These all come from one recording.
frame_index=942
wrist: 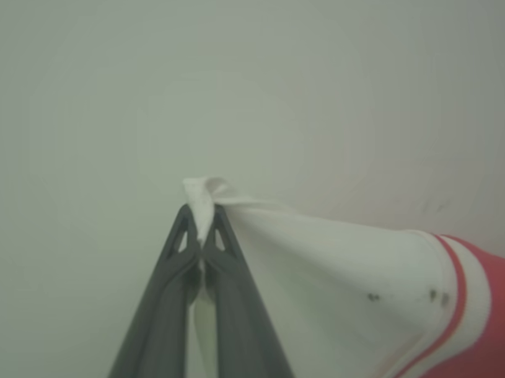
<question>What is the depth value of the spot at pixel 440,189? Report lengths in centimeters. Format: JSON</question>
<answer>{"result_cm": 23.7}</answer>
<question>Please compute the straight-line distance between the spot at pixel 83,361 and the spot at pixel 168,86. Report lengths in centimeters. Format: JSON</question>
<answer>{"result_cm": 23.4}</answer>
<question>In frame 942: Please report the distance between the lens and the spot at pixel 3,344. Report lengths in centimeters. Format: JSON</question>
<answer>{"result_cm": 22.4}</answer>
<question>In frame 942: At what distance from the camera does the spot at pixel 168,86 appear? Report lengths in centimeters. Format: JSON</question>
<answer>{"result_cm": 20.3}</answer>
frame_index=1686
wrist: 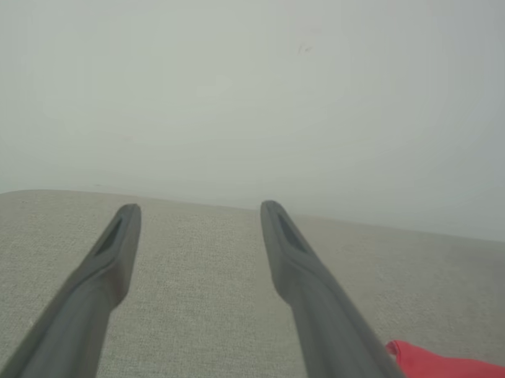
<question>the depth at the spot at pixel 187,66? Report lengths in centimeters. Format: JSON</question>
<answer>{"result_cm": 54.9}</answer>
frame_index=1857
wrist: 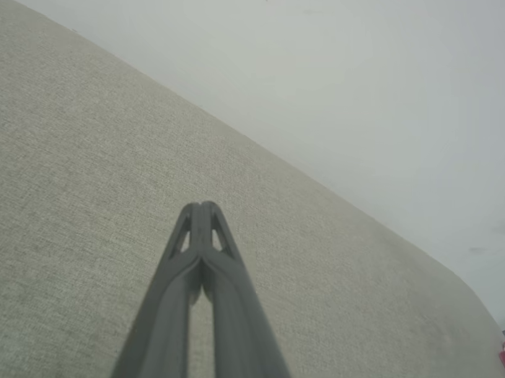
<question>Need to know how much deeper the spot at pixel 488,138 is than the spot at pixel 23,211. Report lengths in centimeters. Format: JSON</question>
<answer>{"result_cm": 51.0}</answer>
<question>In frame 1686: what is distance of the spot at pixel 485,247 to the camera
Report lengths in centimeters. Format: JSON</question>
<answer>{"result_cm": 51.3}</answer>
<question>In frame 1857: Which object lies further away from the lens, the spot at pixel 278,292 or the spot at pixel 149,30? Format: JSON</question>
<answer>{"result": "spot at pixel 149,30"}</answer>
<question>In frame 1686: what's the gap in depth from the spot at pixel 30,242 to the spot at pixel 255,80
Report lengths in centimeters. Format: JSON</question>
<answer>{"result_cm": 24.7}</answer>
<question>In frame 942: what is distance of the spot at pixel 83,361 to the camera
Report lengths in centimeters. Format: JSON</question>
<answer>{"result_cm": 23.6}</answer>
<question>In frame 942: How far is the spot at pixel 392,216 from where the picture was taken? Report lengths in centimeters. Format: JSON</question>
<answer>{"result_cm": 23.7}</answer>
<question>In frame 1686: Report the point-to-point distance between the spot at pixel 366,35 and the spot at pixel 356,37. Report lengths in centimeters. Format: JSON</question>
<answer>{"result_cm": 1.6}</answer>
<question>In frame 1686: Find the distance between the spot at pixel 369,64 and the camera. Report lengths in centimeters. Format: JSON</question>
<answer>{"result_cm": 57.4}</answer>
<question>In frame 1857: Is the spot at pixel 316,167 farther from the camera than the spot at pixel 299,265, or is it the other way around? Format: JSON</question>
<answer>{"result": "spot at pixel 316,167"}</answer>
